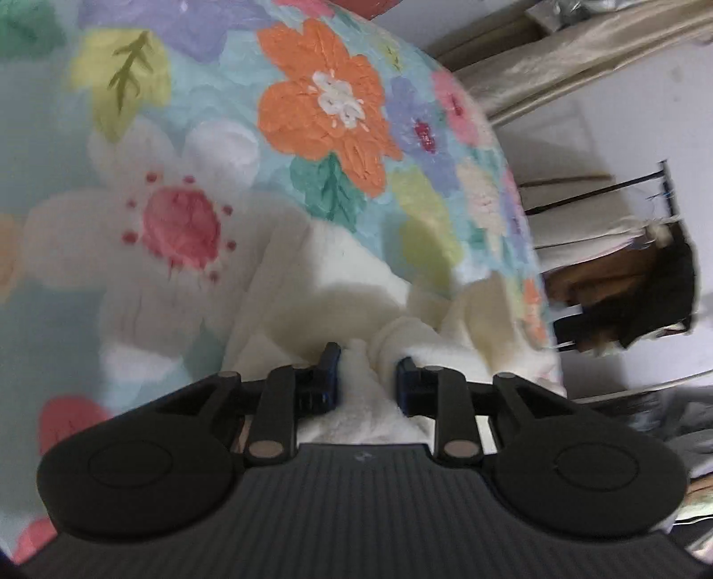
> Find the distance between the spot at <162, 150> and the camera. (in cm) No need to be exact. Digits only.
11
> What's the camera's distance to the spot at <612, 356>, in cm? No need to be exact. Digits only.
113
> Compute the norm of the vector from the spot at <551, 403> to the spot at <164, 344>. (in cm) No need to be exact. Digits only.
13
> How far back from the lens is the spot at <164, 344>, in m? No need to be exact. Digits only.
0.10
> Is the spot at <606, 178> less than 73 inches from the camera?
yes
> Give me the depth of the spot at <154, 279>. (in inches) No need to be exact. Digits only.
4
